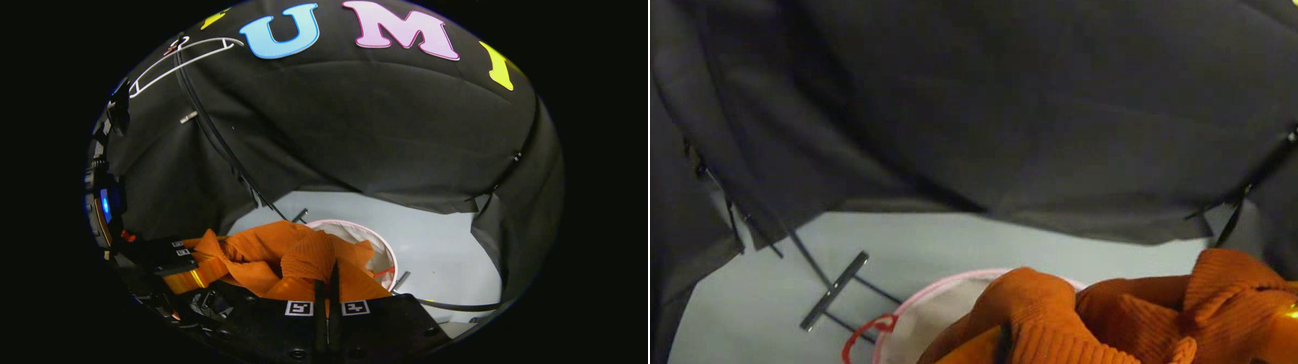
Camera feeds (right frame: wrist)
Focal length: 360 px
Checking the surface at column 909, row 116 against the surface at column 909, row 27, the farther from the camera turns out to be the surface at column 909, row 116.
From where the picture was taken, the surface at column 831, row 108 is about 0.713 m away.
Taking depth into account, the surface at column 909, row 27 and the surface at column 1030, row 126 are 0.334 m apart.
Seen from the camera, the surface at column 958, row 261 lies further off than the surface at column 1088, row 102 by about 0.329 m.
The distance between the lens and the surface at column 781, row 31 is 0.552 m.
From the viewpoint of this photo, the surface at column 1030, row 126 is 0.709 m away.
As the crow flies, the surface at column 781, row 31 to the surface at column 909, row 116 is 0.346 m.
